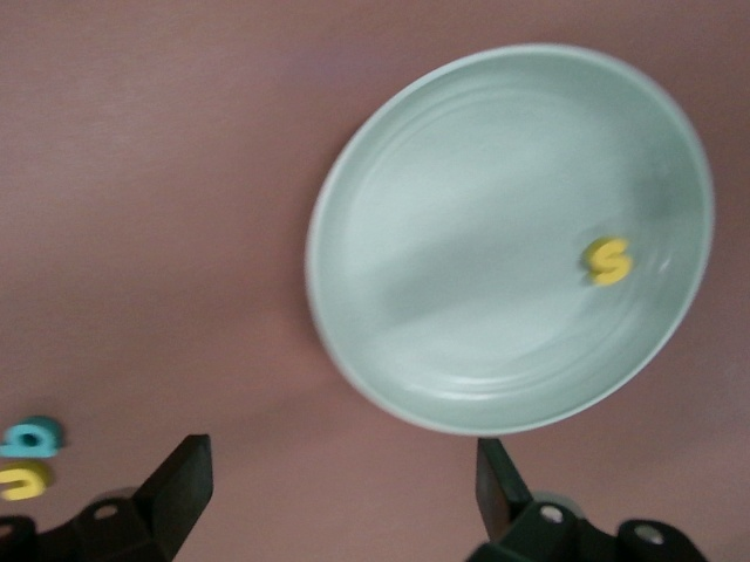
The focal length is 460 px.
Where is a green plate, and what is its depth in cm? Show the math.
Pixel: (470, 235)
Edge pixels: (332, 357), (687, 121)
Size in pixels = sqrt((687 - 332)^2 + (357 - 121)^2) = 426 px
Actual size: about 19.7 cm
Distance from the camera = focal length * actual size / size in pixels = 460 * 19.7 / 426 = 21.3 cm
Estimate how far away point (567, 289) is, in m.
0.250
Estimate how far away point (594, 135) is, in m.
0.218
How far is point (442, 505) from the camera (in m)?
0.311
